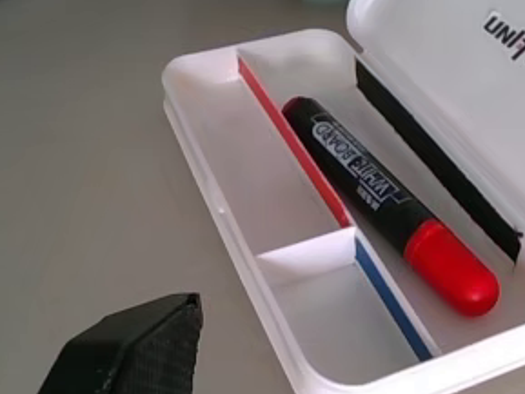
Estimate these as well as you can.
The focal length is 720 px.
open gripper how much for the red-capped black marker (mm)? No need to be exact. 16
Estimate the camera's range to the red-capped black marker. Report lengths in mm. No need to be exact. 234
